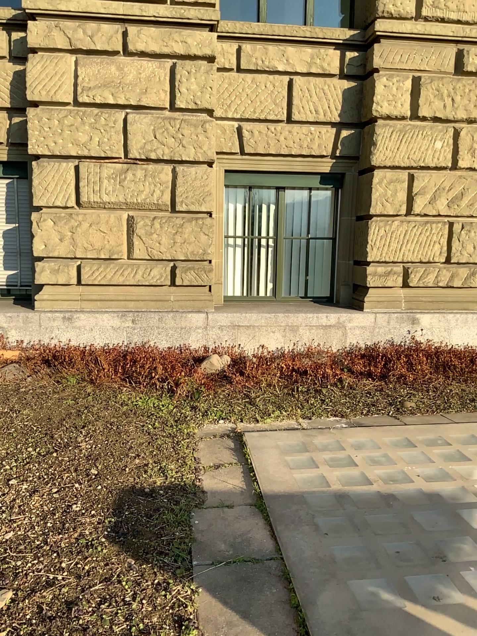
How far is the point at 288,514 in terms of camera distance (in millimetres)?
2684

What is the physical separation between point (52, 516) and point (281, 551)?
1136 millimetres

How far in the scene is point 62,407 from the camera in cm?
414

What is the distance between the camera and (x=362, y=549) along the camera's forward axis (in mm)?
2377

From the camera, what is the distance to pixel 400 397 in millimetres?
4547

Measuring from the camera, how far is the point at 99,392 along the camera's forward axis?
4.55 m

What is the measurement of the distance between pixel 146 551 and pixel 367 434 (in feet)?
6.53

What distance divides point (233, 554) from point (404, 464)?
4.53ft

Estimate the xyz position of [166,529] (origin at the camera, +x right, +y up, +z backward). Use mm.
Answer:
(-344, -1057, -2551)

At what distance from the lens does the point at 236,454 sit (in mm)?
3496

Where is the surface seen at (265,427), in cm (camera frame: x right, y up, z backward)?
(22, -88, -401)

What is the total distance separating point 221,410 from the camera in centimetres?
436

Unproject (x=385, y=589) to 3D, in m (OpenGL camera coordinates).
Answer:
(0.59, -1.11, -2.11)

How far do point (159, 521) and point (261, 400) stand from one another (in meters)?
2.02

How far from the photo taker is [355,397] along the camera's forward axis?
4574 millimetres

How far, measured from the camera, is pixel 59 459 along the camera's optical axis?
3242 millimetres

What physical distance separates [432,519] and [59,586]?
1.75 meters

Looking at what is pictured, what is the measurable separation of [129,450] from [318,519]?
1.39 metres
